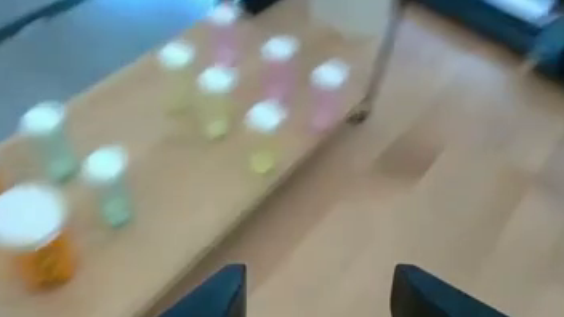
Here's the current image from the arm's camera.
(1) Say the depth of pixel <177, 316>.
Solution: 7.9 centimetres.
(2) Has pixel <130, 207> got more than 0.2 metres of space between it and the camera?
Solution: Yes.
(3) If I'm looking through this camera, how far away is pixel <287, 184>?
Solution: 49.8 centimetres.
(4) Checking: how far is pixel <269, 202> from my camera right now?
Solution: 48.2 centimetres.
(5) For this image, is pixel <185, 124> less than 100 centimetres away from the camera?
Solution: Yes.
